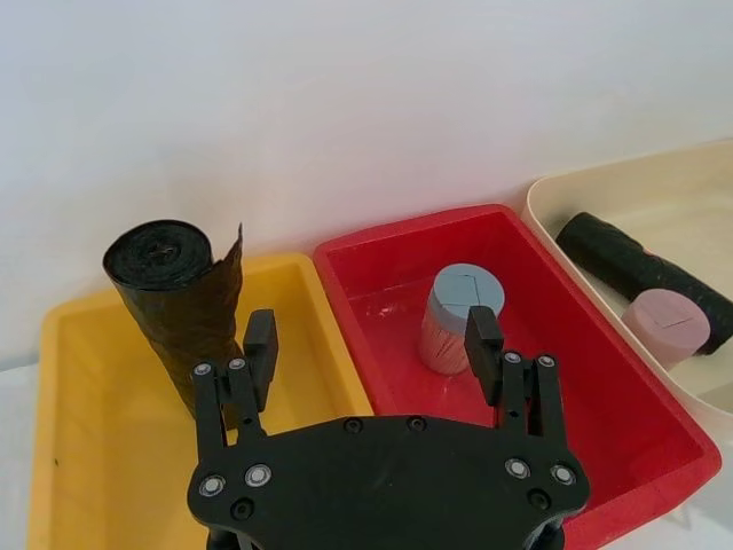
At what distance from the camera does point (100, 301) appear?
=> 0.309 m
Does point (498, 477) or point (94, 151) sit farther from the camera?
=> point (94, 151)
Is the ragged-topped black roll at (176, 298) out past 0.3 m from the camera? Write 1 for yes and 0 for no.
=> 0
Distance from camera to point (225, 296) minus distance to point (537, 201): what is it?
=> -0.214 m
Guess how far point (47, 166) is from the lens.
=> 0.242 m
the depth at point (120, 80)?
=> 0.229 m
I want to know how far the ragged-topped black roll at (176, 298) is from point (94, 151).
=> 0.112 m
